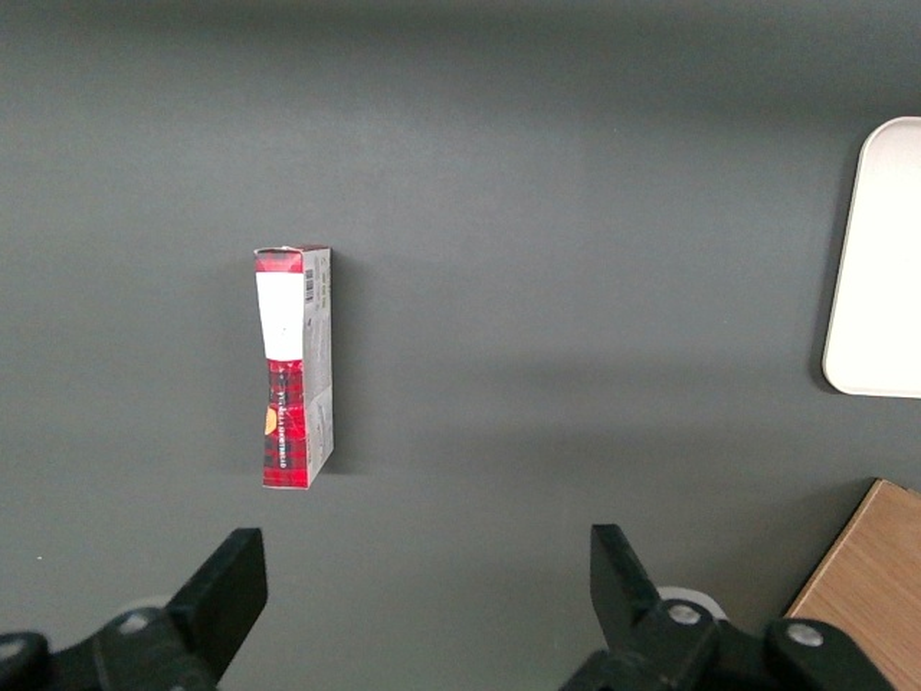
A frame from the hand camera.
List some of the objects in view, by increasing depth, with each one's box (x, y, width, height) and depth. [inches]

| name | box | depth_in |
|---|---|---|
| red and white box | [255, 245, 79, 244] | 17.2 |
| brown wooden block | [787, 479, 134, 211] | 21.4 |
| white tray | [823, 117, 98, 280] | 21.7 |

